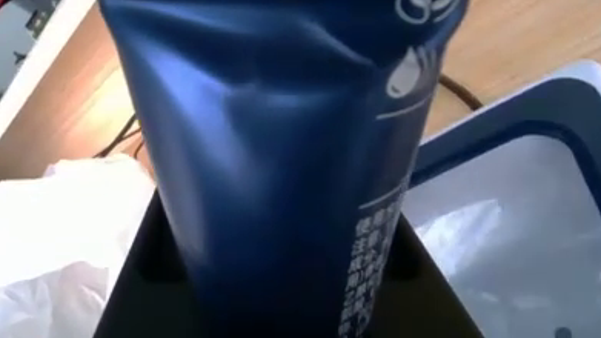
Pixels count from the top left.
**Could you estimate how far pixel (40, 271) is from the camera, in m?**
Around 0.289 meters.

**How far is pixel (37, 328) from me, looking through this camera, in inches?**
About 11.9 inches.

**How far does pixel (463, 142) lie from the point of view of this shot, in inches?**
Somewhere near 6.4 inches.

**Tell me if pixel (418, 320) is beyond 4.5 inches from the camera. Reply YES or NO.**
NO.

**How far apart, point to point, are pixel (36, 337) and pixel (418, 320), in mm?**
Approximately 301 millimeters.

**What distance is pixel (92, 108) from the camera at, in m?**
I'd say 0.642 meters.

